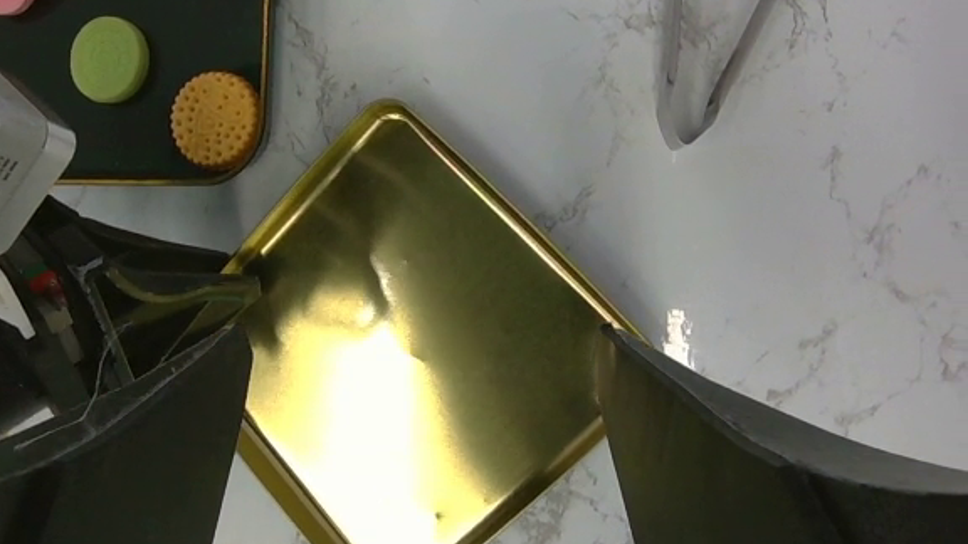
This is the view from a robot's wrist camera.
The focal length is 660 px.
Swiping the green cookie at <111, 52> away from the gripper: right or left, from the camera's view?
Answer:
left
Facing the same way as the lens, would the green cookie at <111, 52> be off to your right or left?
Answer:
left
